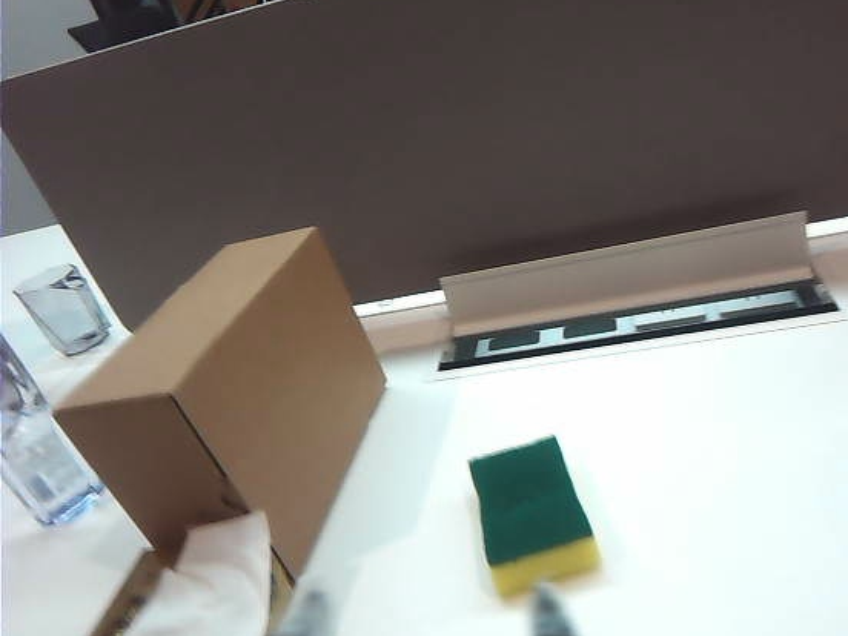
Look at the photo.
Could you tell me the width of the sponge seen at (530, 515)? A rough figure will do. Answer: 7 centimeters.
